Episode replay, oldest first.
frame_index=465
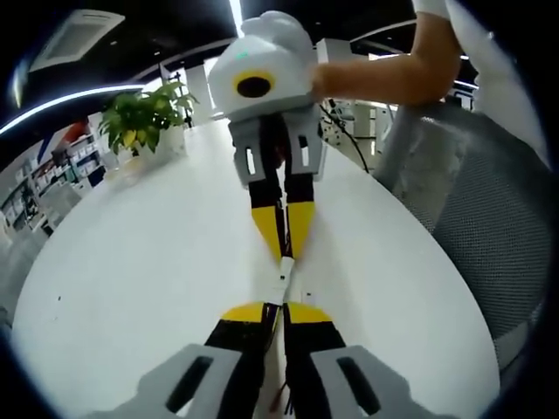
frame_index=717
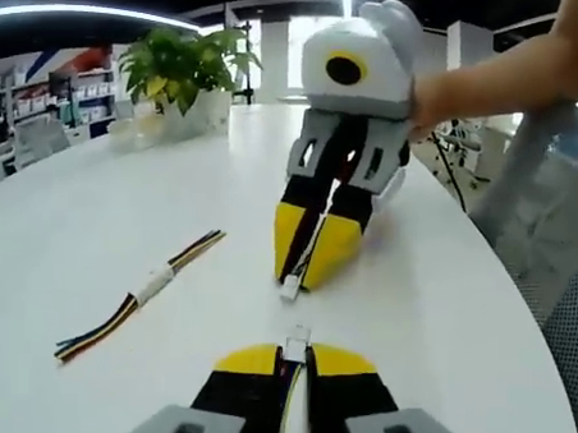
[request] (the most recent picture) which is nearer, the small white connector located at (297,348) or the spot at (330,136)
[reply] The small white connector located at (297,348)
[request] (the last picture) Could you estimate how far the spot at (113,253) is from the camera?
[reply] 20 centimeters
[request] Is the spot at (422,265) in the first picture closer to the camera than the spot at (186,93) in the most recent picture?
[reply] Yes
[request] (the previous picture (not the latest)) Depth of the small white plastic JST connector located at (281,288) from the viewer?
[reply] 15 centimeters
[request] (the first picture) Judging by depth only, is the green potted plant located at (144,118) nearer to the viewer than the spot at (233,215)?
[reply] No
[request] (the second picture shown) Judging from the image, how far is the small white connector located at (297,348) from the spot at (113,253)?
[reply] 18 centimeters
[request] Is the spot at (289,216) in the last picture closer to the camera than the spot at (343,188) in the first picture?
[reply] Yes
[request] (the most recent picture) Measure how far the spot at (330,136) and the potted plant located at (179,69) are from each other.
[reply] 56 centimeters
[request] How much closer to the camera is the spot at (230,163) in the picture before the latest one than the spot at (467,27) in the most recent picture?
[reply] 275 centimeters
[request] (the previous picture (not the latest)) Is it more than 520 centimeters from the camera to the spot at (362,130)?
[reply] No
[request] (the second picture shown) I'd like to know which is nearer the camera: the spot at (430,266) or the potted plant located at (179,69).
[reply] The spot at (430,266)
